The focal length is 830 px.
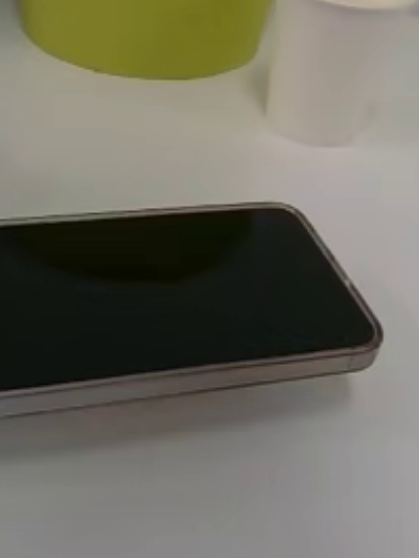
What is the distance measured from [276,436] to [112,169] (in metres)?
0.17

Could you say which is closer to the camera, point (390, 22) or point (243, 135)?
point (390, 22)

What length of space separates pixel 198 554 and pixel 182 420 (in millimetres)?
49

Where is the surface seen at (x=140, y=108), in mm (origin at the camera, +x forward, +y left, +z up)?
(444, 38, 93)

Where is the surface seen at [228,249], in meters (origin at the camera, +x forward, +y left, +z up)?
(0.290, -0.006, 0.011)

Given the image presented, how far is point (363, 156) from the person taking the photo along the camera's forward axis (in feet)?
1.43

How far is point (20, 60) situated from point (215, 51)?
0.12 meters

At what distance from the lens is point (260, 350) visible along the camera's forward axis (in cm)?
25.4

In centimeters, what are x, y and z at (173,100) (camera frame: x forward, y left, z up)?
(45.6, 2.0, 10.0)

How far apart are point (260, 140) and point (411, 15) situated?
10.10 inches

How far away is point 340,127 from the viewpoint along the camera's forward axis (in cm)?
43.2

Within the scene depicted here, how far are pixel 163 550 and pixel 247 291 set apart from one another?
0.08 metres

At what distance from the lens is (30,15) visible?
479 mm

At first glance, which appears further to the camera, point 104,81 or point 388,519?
point 104,81

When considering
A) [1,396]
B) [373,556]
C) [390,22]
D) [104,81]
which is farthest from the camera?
[104,81]

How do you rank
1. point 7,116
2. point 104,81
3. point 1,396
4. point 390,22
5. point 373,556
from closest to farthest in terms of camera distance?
point 1,396, point 373,556, point 390,22, point 7,116, point 104,81

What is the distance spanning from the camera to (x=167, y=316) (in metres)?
0.26

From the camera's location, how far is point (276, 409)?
28.9 cm

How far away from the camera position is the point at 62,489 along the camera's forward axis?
0.25m

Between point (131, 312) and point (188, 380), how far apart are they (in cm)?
2.9

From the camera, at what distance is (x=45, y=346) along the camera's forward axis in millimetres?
241

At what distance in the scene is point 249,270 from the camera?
0.28 m
